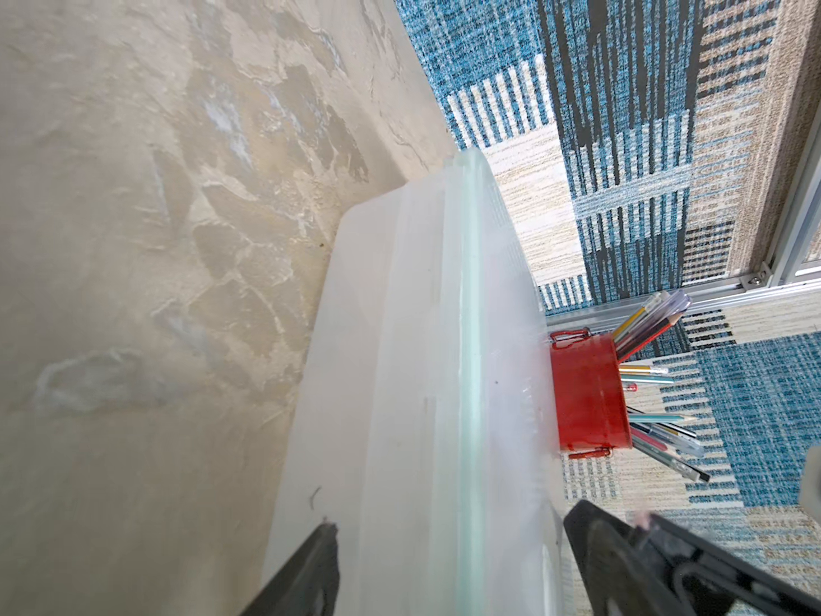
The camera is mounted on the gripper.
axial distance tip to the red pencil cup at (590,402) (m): 0.174
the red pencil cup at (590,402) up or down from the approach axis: down
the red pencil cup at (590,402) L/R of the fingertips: right
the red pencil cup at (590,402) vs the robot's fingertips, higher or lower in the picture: higher
